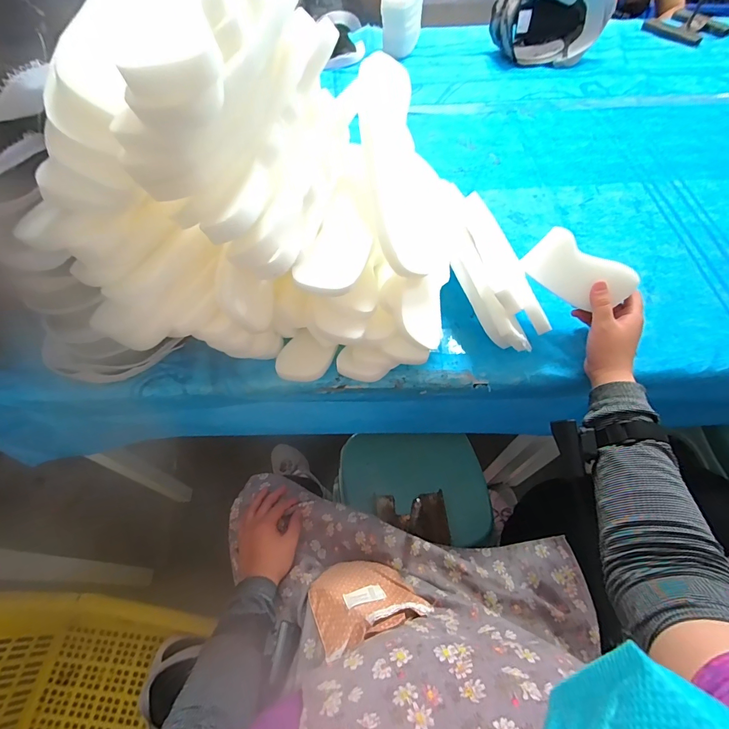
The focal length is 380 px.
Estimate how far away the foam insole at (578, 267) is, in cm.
50.2
